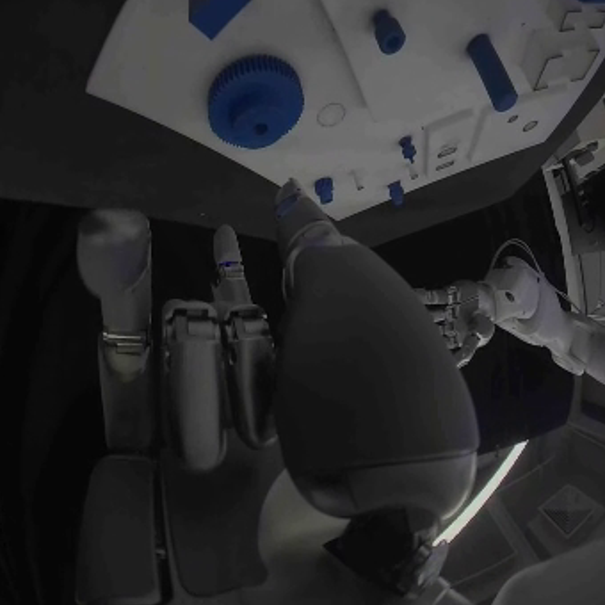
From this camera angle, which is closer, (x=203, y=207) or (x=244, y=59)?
(x=244, y=59)

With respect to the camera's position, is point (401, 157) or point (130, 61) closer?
point (130, 61)

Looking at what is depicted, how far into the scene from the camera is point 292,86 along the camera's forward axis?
0.110m

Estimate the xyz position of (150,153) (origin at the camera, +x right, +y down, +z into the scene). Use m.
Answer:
(-0.117, -0.091, 0.146)

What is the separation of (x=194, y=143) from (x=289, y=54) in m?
0.092

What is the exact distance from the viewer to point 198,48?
8.4 centimetres

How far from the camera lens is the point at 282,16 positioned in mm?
80

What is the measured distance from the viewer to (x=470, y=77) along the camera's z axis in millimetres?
113

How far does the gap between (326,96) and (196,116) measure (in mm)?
88

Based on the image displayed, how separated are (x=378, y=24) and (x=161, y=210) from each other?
0.243m

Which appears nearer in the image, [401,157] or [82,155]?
[82,155]

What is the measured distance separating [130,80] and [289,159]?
5.55 inches

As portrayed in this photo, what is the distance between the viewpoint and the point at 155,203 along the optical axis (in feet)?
0.686

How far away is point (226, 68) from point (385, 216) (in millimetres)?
424

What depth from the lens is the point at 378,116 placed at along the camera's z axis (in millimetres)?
149

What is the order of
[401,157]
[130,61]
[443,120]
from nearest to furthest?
[130,61] < [443,120] < [401,157]

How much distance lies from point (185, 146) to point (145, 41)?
0.087 metres

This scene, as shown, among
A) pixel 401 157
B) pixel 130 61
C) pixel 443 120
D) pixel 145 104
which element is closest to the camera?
pixel 130 61

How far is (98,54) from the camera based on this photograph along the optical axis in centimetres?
6.1

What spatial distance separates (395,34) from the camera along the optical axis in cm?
7.3

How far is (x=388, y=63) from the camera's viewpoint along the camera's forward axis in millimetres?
105

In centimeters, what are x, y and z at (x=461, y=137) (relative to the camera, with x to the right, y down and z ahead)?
(17.6, -13.7, 20.3)

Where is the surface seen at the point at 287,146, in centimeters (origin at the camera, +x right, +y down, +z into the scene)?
(-1.1, -10.4, 18.3)
